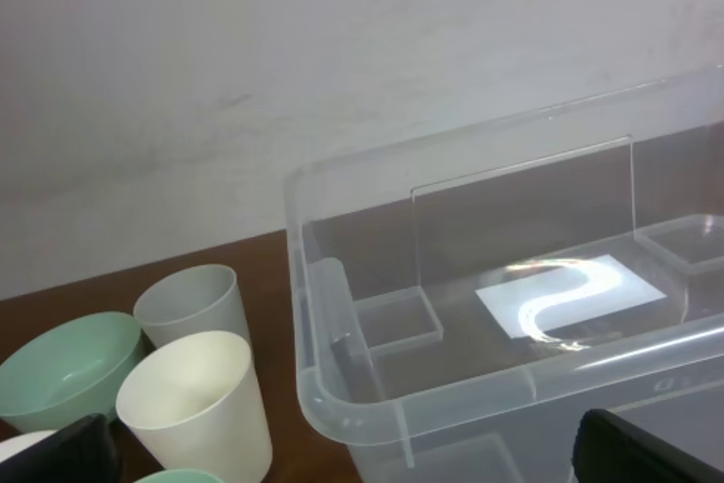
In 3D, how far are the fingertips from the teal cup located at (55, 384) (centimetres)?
41.5 centimetres
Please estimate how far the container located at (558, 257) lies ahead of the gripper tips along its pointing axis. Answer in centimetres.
32.8 centimetres
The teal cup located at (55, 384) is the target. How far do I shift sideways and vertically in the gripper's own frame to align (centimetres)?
25.8 centimetres to the left; 20.1 centimetres down
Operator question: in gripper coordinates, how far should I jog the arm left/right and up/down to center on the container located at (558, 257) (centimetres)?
18.9 centimetres to the right; 11.2 centimetres down
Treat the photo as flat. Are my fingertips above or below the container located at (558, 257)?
below
